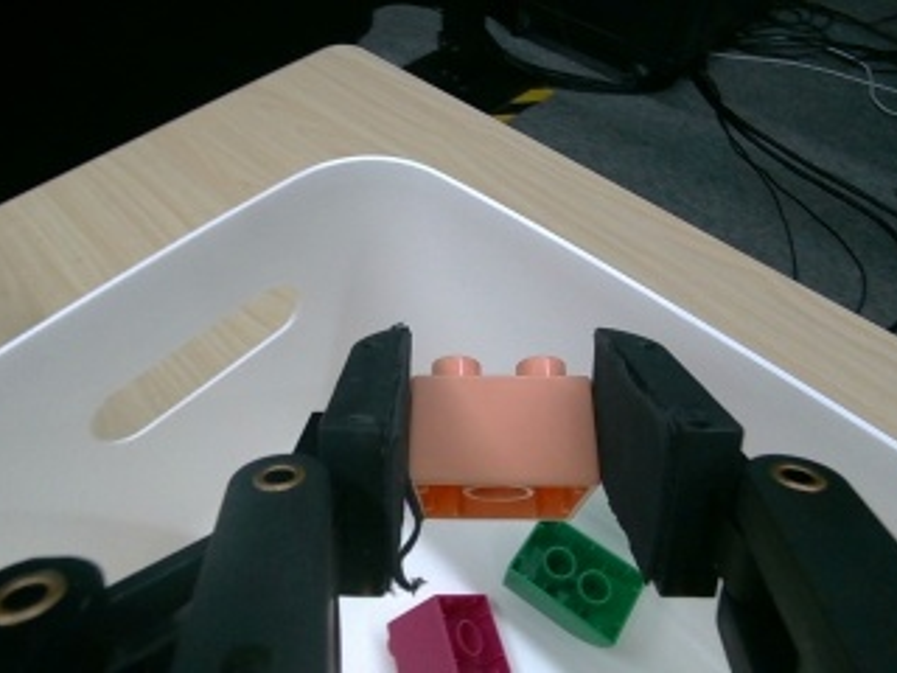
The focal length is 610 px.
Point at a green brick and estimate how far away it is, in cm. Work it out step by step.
Pixel: (573, 581)
Endpoints: (521, 545), (626, 615)
Span in the image = sqrt((626 - 521)**2 + (615 - 545)**2) = 126 px
Actual span ~ 4.7 cm
Depth = focal length * actual span / span in the image = 610 * 4.7 / 126 = 22.8 cm
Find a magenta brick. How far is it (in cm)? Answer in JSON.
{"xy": [455, 635], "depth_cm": 23.2}
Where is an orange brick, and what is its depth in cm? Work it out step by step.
Pixel: (503, 422)
Endpoints: (504, 377), (504, 517)
Span in the image = 517 - 377 = 140 px
Actual span ~ 2.5 cm
Depth = focal length * actual span / span in the image = 610 * 2.5 / 140 = 10.9 cm
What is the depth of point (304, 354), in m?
0.259
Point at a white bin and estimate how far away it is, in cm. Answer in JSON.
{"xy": [141, 464], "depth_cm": 21.9}
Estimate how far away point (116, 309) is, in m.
0.179
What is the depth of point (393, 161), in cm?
20.9
